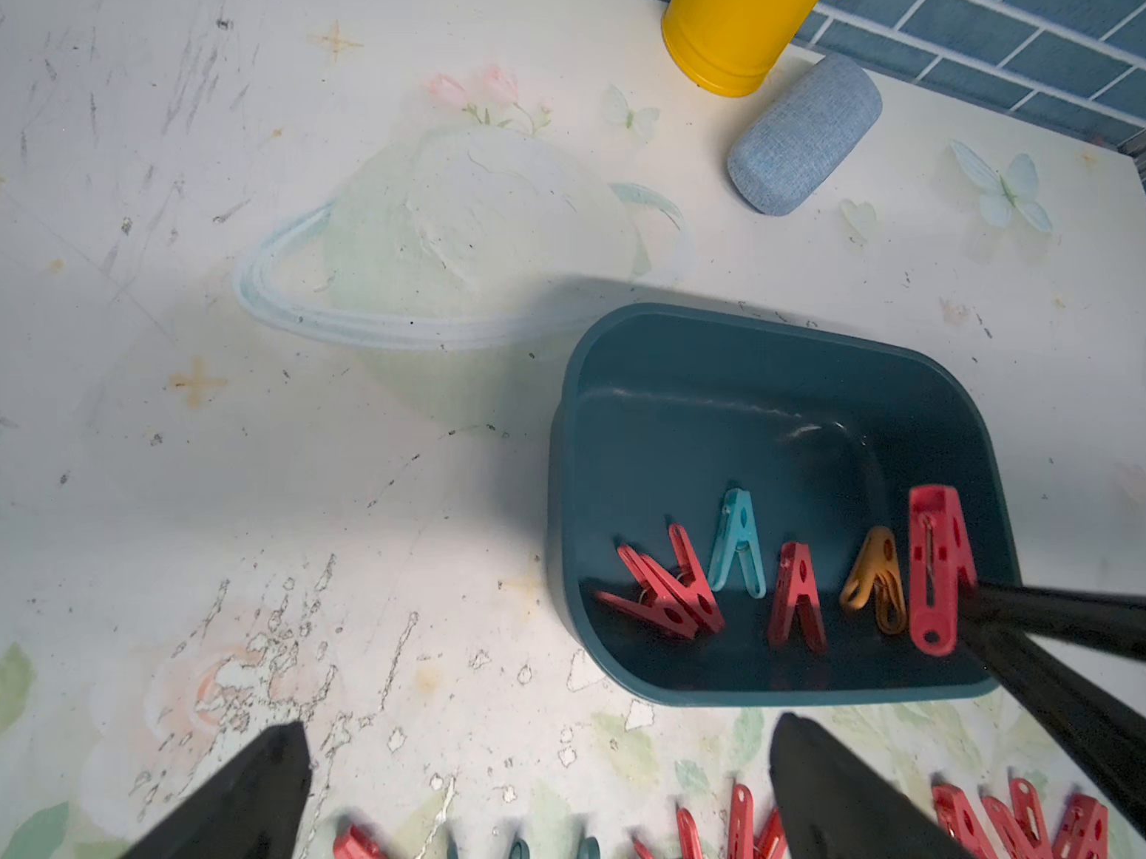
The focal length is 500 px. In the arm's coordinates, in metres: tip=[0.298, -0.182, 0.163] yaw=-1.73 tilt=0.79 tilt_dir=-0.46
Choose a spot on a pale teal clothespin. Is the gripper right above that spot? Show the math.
Pale teal clothespin: pixel (738, 542)
Spot straight below the gripper: (445, 649)
Gap right in the picture: about 0.161 m
Gap up in the picture: about 0.050 m
Picture right, in the arm's axes = (cos(yaw), sin(yaw)) = (cos(-1.73), sin(-1.73)) = (-0.159, -0.987)
Picture up, in the arm's axes = (-sin(yaw), cos(yaw)) = (0.987, -0.159)
Move = gap right * picture right + gap up * picture up = 0.161 * (-0.159, -0.987) + 0.050 * (0.987, -0.159) = (0.024, -0.167) m
New position = tip + move = (0.298, -0.182) + (0.024, -0.167) = (0.322, -0.349) m
Length of the move = sqrt(0.024^2 + (-0.167)^2) = 0.169 m
Lined up (within 0.02 m)? 0.169 >= 0.02, so no
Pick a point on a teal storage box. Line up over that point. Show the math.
Teal storage box: pixel (704, 404)
Spot straight below the gripper: (445, 649)
Gap right in the picture: about 0.148 m
Gap up in the picture: about 0.127 m
Picture right, in the arm's axes = (cos(yaw), sin(yaw)) = (cos(-1.73), sin(-1.73)) = (-0.159, -0.987)
Picture up, in the arm's axes = (-sin(yaw), cos(yaw)) = (0.987, -0.159)
Move = gap right * picture right + gap up * picture up = 0.148 * (-0.159, -0.987) + 0.127 * (0.987, -0.159) = (0.102, -0.166) m
New position = tip + move = (0.298, -0.182) + (0.102, -0.166) = (0.400, -0.348) m
Length of the move = sqrt(0.102^2 + (-0.166)^2) = 0.195 m
Lined up to begin with (within 0.02 m)? 0.195 >= 0.02, so no
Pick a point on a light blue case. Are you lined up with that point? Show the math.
Light blue case: pixel (817, 121)
Spot straight below the gripper: (445, 649)
Gap right in the picture: about 0.232 m
Gap up in the picture: about 0.319 m
Picture right, in the arm's axes = (cos(yaw), sin(yaw)) = (cos(-1.73), sin(-1.73)) = (-0.159, -0.987)
Picture up, in the arm's axes = (-sin(yaw), cos(yaw)) = (0.987, -0.159)
Move = gap right * picture right + gap up * picture up = 0.232 * (-0.159, -0.987) + 0.319 * (0.987, -0.159) = (0.278, -0.280) m
New position = tip + move = (0.298, -0.182) + (0.278, -0.280) = (0.576, -0.462) m
Length of the move = sqrt(0.278^2 + (-0.280)^2) = 0.395 m
Lined up (within 0.02 m)? 0.395 >= 0.02, so no
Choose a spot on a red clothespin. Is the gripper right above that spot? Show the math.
Red clothespin: pixel (935, 512)
Spot straight below the gripper: (445, 649)
Gap right in the picture: about 0.177 m
Gap up in the picture: about 0.053 m
Picture right, in the arm's axes = (cos(yaw), sin(yaw)) = (cos(-1.73), sin(-1.73)) = (-0.159, -0.987)
Picture up, in the arm's axes = (-sin(yaw), cos(yaw)) = (0.987, -0.159)
Move = gap right * picture right + gap up * picture up = 0.177 * (-0.159, -0.987) + 0.053 * (0.987, -0.159) = (0.024, -0.183) m
New position = tip + move = (0.298, -0.182) + (0.024, -0.183) = (0.322, -0.365) m
Length of the move = sqrt(0.024^2 + (-0.183)^2) = 0.185 m
Lined up (within 0.02 m)? 0.185 >= 0.02, so no
